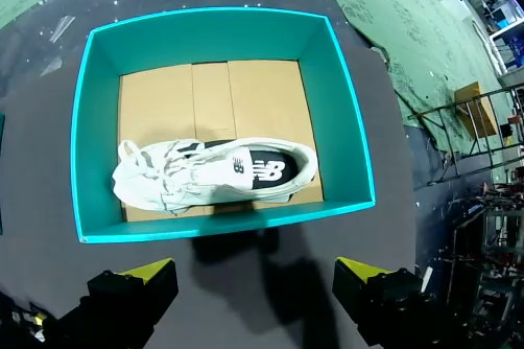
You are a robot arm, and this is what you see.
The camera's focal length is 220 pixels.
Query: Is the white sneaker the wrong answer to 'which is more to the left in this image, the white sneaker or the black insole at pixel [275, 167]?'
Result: no
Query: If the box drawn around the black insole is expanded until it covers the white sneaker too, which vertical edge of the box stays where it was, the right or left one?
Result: right
